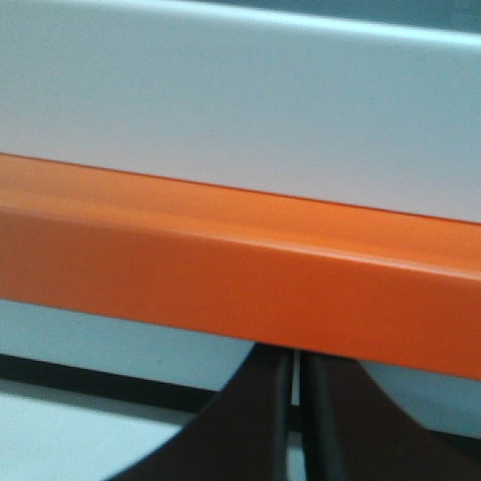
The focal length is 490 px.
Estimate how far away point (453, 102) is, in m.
0.09
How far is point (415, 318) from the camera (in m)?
0.09
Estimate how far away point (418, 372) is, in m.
0.12
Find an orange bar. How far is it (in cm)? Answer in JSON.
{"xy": [279, 265], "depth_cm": 9.2}
